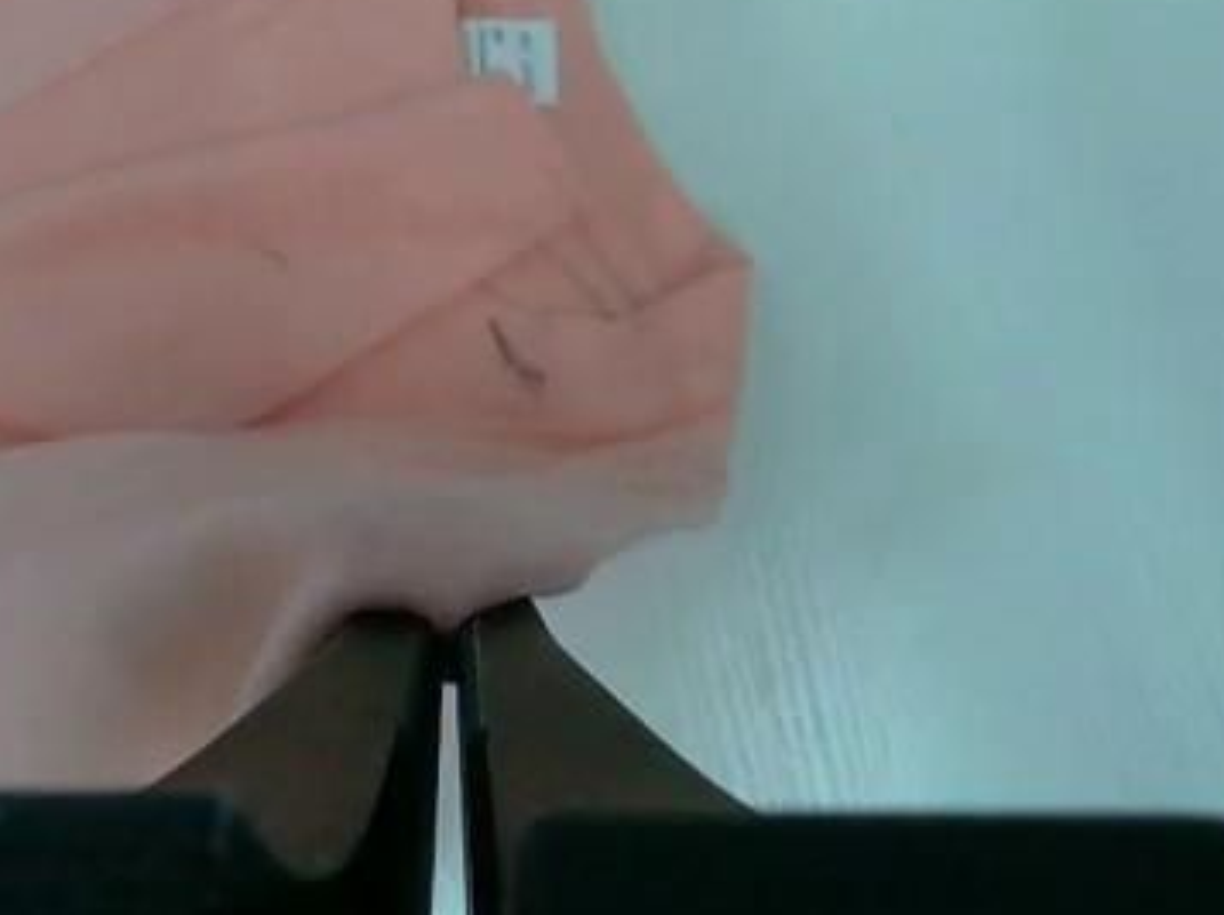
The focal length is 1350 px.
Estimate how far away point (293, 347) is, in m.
0.353
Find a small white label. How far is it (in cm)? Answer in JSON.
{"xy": [512, 59], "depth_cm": 35.6}
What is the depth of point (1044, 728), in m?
0.328
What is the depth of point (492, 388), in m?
0.346
